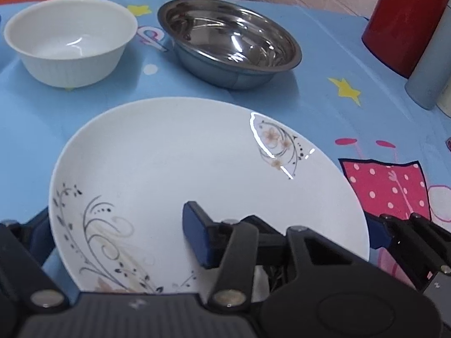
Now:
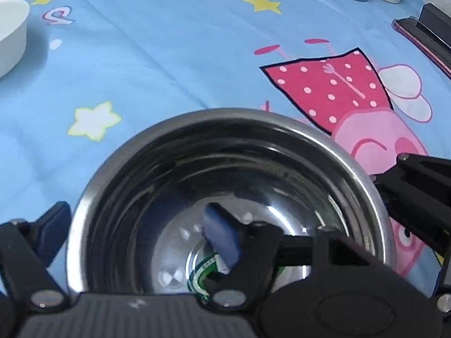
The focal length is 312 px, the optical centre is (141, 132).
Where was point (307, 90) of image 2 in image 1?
[372, 194]
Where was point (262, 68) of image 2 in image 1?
[340, 160]
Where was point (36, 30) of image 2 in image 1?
[130, 45]
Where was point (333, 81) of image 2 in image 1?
[394, 190]
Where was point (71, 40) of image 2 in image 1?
[165, 70]
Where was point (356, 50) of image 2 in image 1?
[416, 163]
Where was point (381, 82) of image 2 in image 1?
[428, 201]
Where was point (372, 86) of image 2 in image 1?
[421, 203]
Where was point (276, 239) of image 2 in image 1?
on the gripper
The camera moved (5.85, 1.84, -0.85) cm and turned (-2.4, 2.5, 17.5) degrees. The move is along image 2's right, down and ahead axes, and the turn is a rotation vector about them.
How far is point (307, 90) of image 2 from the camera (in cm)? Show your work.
Same point in image 1: (372, 194)
Lens distortion: too large to triangulate
Depth ~ 22.4 cm
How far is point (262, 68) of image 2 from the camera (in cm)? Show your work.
Same point in image 1: (340, 160)
Lens distortion: too large to triangulate
Depth ~ 24.5 cm
